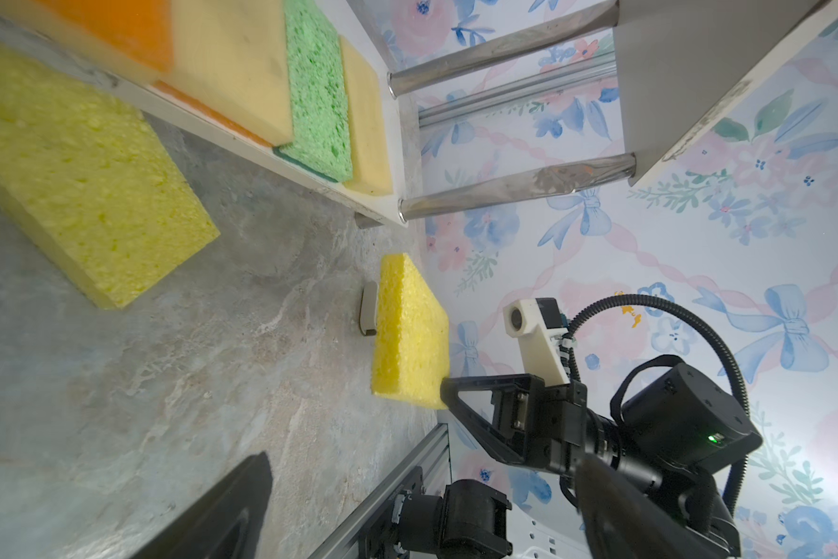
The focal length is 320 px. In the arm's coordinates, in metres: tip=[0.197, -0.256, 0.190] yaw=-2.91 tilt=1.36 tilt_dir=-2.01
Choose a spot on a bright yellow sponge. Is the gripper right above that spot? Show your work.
Bright yellow sponge: at (412, 325)
Spot straight below the gripper: (62, 455)
Gap right in the image: about 0.071 m
Gap up in the image: about 0.064 m
Image right, in the arm's axes = (cos(yaw), sin(yaw)) = (cos(-2.91), sin(-2.91)) = (-0.973, -0.230)
Image up, in the arm's axes = (-sin(yaw), cos(yaw)) = (0.230, -0.973)
Move = gap right * image right + gap up * image up = 0.071 * (-0.973, -0.230) + 0.064 * (0.230, -0.973) = (-0.054, -0.079) m
Target = tip + move = (0.197, -0.256) + (-0.054, -0.079) = (0.143, -0.335) m
Distance to move = sqrt((-0.054)^2 + (-0.079)^2) = 0.096 m
Lined up (within 0.02 m)? 0.096 >= 0.02, so no
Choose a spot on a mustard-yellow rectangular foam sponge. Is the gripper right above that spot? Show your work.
Mustard-yellow rectangular foam sponge: at (74, 165)
Spot straight below the gripper: (62, 455)
Gap right in the image: about -0.044 m (as if seen from straight overhead; perspective puts the point's pixel right of the landing spot)
Gap up in the image: about 0.118 m
Image right, in the arm's axes = (cos(yaw), sin(yaw)) = (cos(-2.91), sin(-2.91)) = (-0.973, -0.230)
Image up, in the arm's axes = (-sin(yaw), cos(yaw)) = (0.230, -0.973)
Move = gap right * image right + gap up * image up = -0.044 * (-0.973, -0.230) + 0.118 * (0.230, -0.973) = (0.070, -0.105) m
Target = tip + move = (0.197, -0.256) + (0.070, -0.105) = (0.267, -0.361) m
Distance to move = sqrt(0.070^2 + (-0.105)^2) = 0.126 m
Lined up (within 0.02 m)? 0.126 >= 0.02, so no
